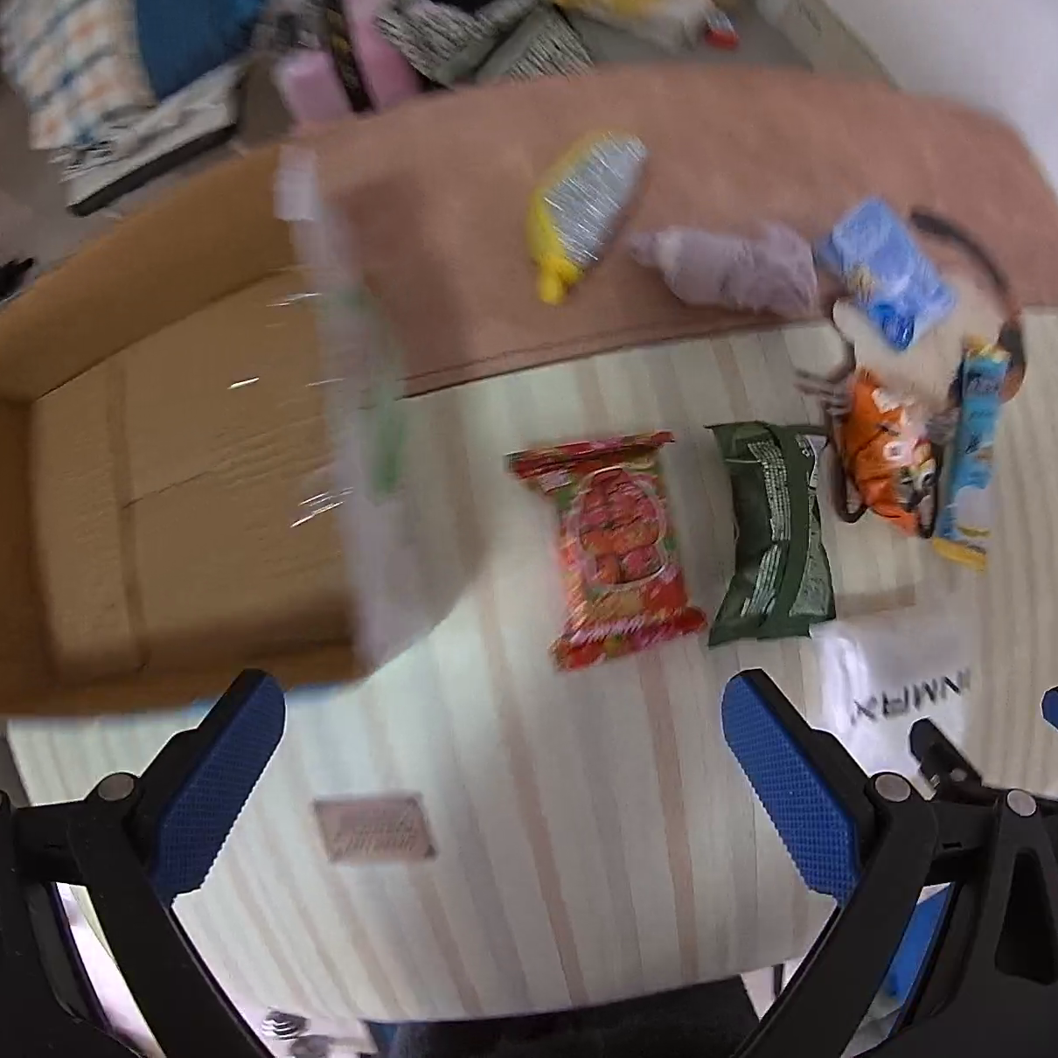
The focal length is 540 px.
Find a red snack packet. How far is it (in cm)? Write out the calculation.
Pixel: (611, 547)
Endpoints: (588, 442), (633, 651)
Apparent size = √((633 - 588)² + (651 - 442)²) = 214 px
True size ≈ 10.6 cm
Distance from the camera = focal length · true size / apparent size = 540 · 10.6 / 214 = 26.7 cm
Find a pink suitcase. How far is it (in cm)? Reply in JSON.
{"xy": [358, 71], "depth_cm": 61.8}
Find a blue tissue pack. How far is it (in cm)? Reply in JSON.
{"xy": [887, 272], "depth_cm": 24.2}
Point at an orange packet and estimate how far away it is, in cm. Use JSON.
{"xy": [887, 455], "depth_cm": 23.4}
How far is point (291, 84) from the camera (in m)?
0.612
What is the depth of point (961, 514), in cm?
24.2
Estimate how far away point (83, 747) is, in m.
0.303
